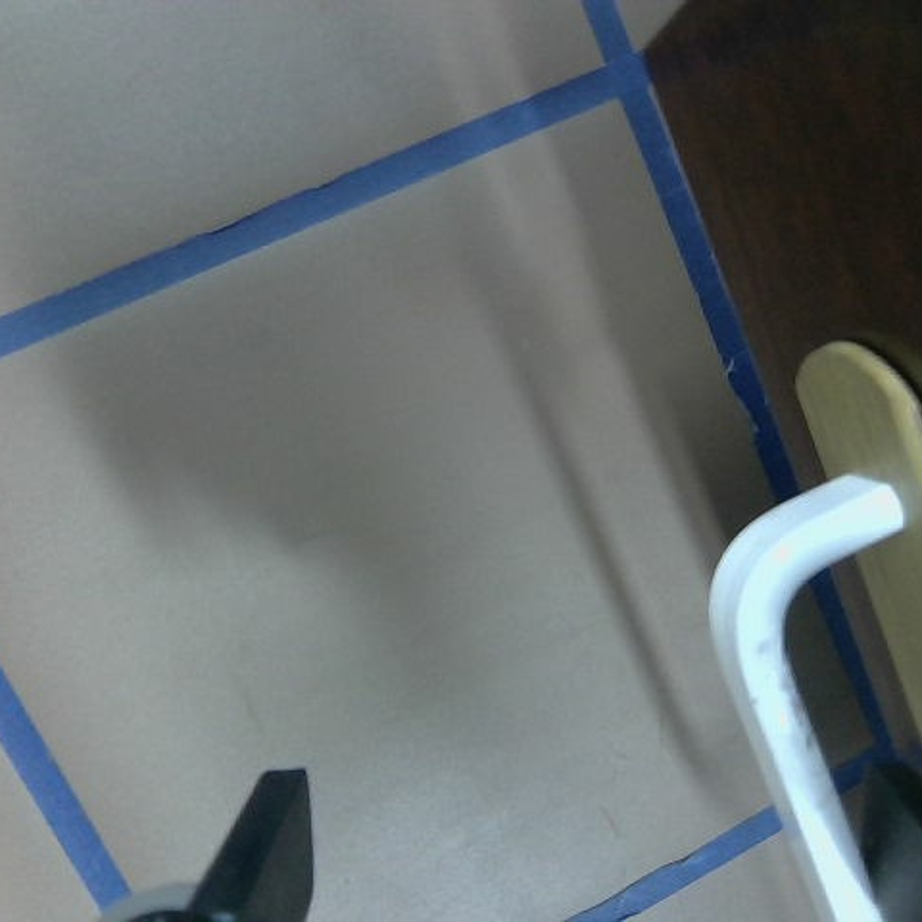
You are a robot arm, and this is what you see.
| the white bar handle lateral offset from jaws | 52mm to the right. |
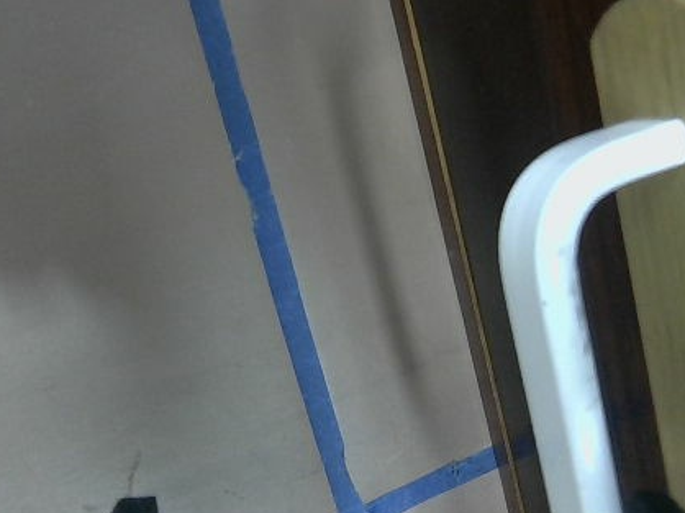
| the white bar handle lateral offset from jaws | 30mm to the right. |
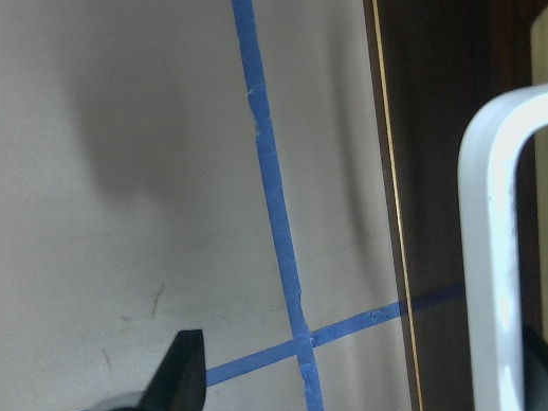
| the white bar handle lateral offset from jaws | 32mm to the right. |
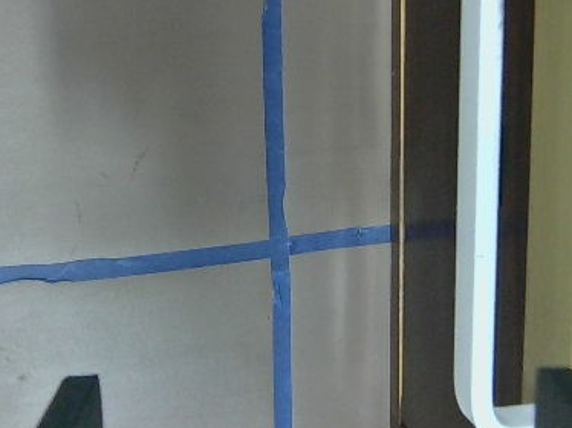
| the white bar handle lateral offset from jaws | 68mm to the right. |
